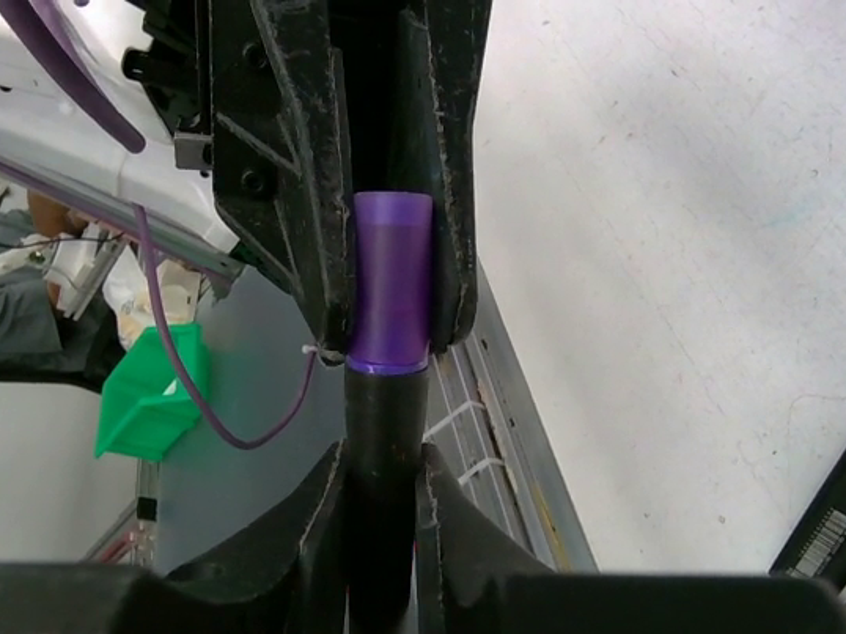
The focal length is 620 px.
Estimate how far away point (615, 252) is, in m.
0.375
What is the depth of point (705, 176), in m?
0.345
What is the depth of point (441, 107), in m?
0.120
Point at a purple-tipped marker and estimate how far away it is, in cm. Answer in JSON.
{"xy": [393, 219], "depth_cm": 10.9}
